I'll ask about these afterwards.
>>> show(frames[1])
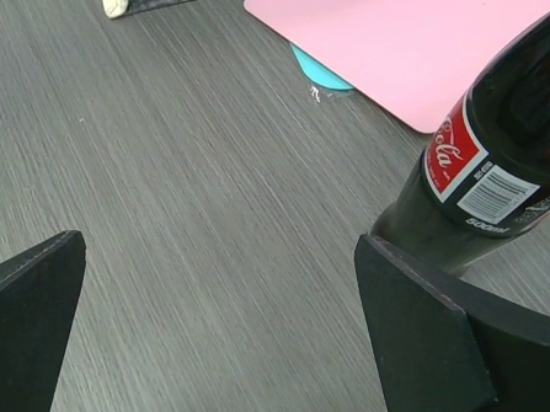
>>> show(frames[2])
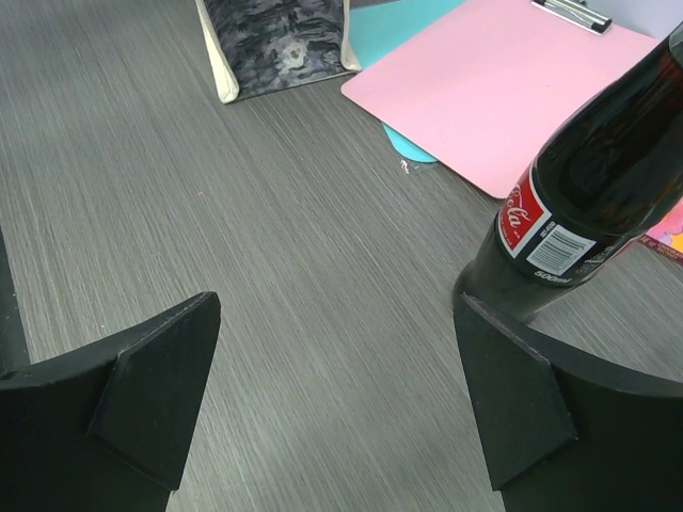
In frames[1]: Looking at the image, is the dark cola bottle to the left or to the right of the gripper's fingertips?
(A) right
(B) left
A
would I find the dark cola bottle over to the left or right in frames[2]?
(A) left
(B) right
B
